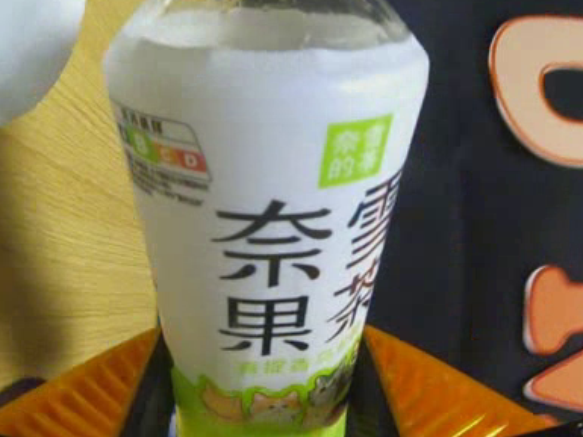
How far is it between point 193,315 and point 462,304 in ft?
1.716

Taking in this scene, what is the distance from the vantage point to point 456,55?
602 mm

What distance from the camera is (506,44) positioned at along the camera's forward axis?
587 millimetres

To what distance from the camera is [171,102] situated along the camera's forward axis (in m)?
0.067

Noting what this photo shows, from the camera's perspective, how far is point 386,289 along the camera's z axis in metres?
0.574

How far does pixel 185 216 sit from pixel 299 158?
2.4 centimetres

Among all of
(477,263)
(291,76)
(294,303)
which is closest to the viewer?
(291,76)

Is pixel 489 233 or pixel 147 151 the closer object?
pixel 147 151

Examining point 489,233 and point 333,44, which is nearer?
point 333,44

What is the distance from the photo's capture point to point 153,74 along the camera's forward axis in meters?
0.066

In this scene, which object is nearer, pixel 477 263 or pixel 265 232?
pixel 265 232

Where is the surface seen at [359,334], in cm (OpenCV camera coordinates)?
(1.7, 3.4, 11.9)

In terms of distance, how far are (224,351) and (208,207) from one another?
0.142ft

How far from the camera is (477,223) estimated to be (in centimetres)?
59.5

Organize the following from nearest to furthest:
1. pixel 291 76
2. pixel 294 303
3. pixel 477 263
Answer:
pixel 291 76
pixel 294 303
pixel 477 263

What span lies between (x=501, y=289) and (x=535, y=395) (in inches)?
6.52

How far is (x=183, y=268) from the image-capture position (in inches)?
3.61

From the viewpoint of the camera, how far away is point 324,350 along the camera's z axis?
0.107 metres

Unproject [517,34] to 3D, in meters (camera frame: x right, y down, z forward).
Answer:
(0.323, -0.274, 0.579)

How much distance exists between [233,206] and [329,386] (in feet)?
0.228

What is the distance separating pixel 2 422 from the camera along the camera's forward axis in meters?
0.086

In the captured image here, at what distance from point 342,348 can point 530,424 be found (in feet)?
0.164

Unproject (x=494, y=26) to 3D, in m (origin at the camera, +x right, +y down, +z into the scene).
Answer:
(0.291, -0.288, 0.585)
